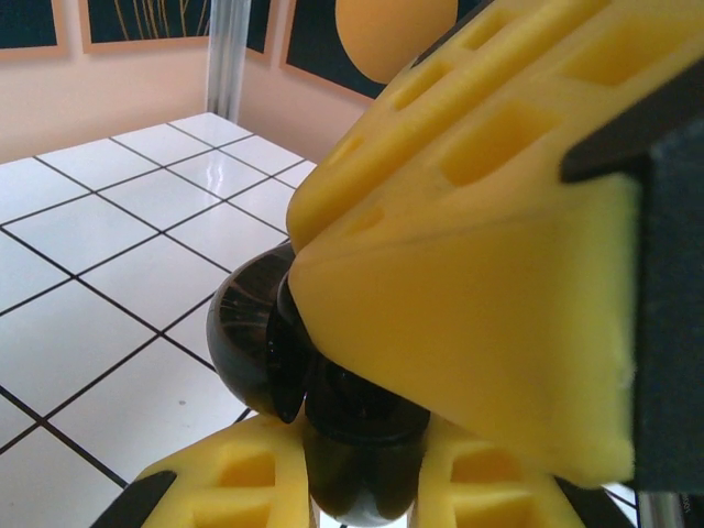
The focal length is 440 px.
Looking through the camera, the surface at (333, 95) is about 683 millimetres away.
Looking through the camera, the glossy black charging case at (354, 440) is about 62 millimetres away.
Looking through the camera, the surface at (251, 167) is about 617 millimetres away.
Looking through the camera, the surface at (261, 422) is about 74 millimetres away.
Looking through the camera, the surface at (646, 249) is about 28 millimetres away.
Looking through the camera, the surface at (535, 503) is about 57 millimetres away.
